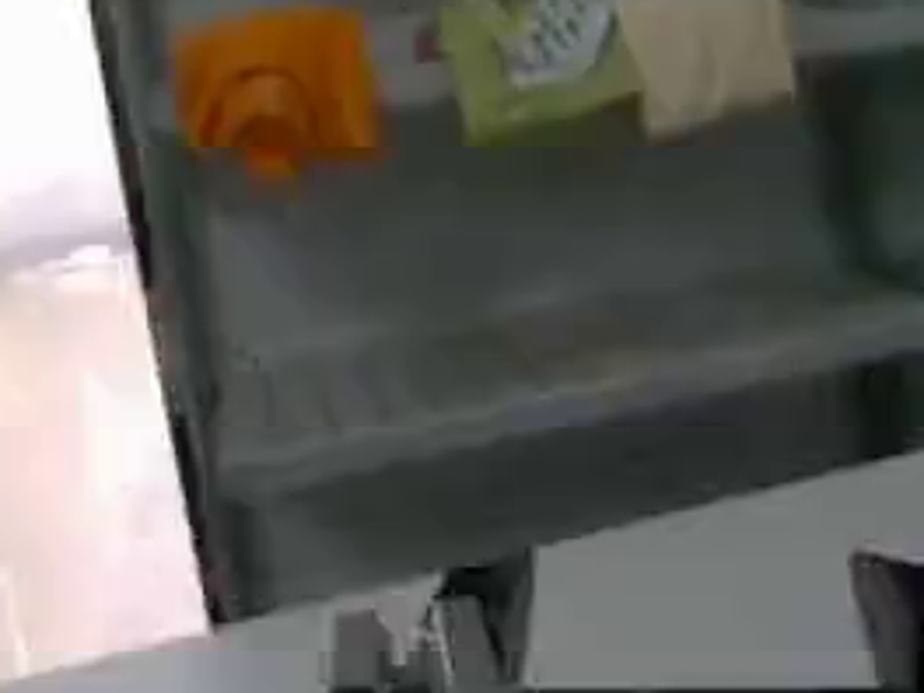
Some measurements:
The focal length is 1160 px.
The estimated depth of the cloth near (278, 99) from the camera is 1102 millimeters.
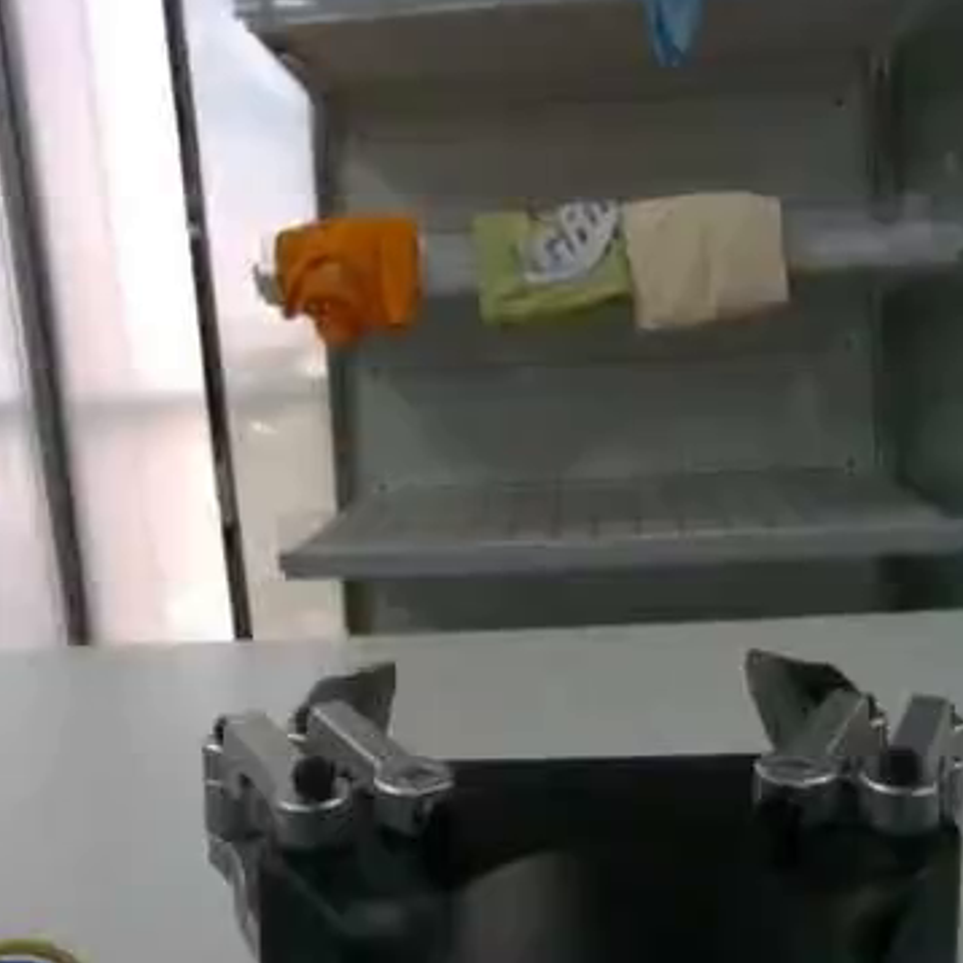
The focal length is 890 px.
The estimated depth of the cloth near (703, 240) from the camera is 1096 millimeters.
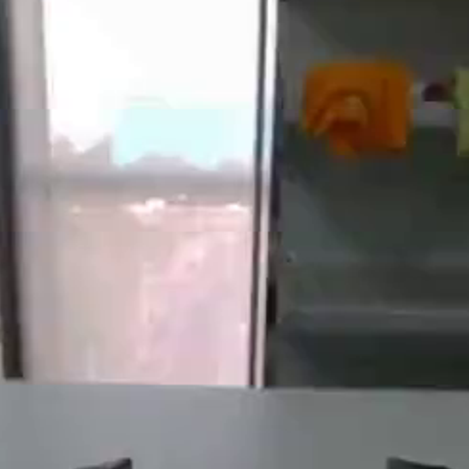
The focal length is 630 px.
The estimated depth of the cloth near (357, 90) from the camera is 1050 millimeters.
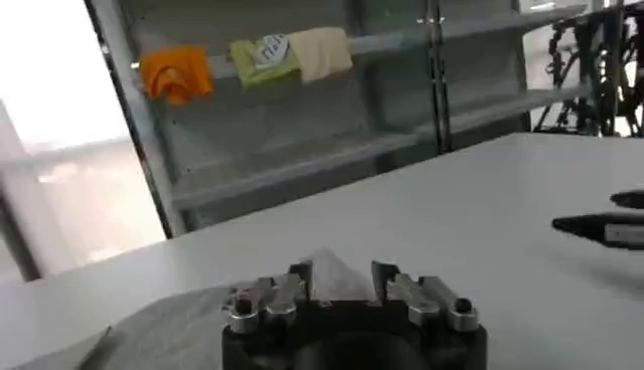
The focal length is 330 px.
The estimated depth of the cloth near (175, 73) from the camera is 938 millimeters.
